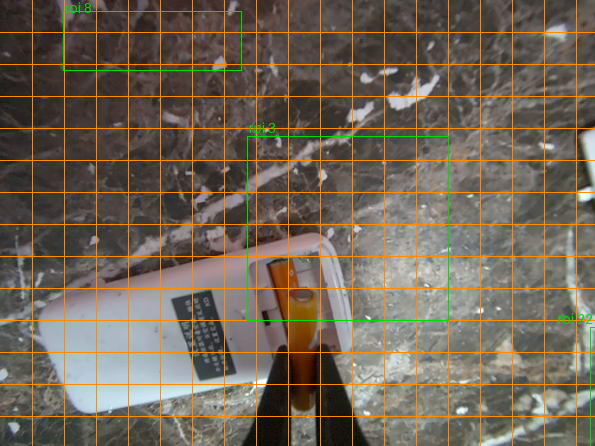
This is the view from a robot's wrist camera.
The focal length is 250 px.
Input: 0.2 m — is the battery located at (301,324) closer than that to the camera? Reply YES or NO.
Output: YES
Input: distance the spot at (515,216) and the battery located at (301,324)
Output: The distance is about 0.104 m.
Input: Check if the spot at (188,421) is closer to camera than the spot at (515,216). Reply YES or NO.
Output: NO
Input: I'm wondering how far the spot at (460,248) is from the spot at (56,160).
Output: Close to 0.185 m.
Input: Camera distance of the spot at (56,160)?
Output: I'd estimate 0.113 m.
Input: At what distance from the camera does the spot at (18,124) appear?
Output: Somewhere near 0.110 m.
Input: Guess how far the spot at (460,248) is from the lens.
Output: It's roughly 0.113 m from the lens.
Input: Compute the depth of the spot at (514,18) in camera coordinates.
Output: About 0.093 m from the camera.
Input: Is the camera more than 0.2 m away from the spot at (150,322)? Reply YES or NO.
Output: NO
